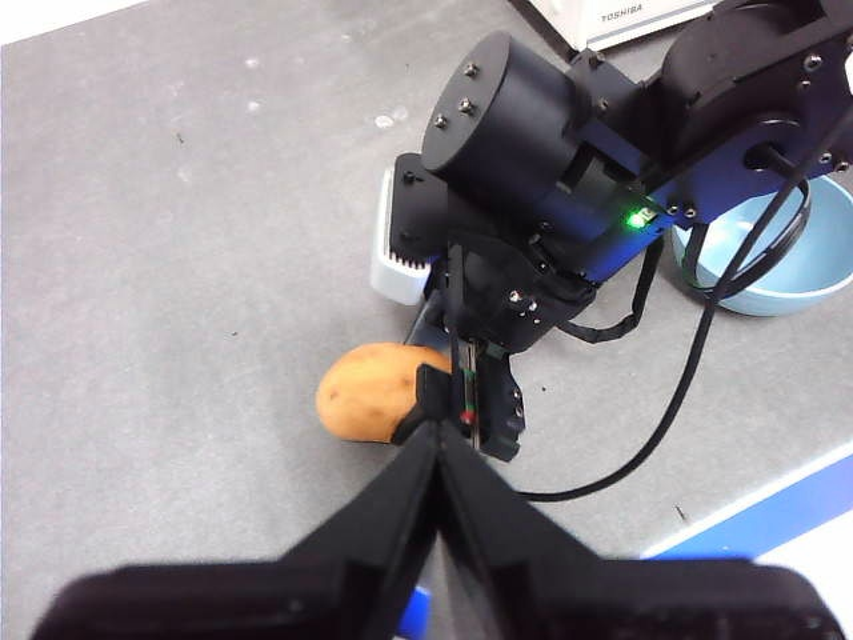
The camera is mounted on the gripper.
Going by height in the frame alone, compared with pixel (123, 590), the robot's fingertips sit higher.
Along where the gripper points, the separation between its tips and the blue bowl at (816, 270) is 29.2 cm.
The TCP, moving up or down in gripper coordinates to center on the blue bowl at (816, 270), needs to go 4.1 cm down.
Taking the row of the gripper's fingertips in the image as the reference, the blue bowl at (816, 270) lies above it.
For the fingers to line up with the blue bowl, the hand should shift 25.5 cm right.
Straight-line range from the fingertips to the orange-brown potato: 19.0 cm.
